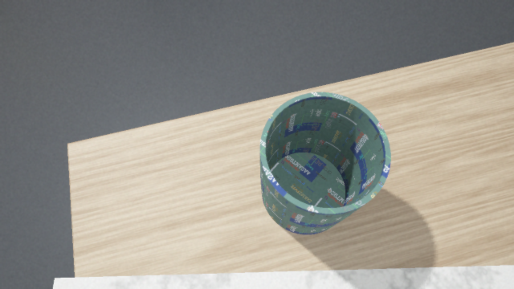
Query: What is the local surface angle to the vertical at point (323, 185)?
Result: About 90 deg.
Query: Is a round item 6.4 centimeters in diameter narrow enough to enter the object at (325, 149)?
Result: Yes.
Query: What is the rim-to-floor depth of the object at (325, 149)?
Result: About 12.5 centimeters.
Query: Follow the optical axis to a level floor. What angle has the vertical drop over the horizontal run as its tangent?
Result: About 68 deg.
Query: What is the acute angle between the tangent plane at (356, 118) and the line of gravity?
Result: About 0 deg.
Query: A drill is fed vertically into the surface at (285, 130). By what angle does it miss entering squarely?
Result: About 89 deg.
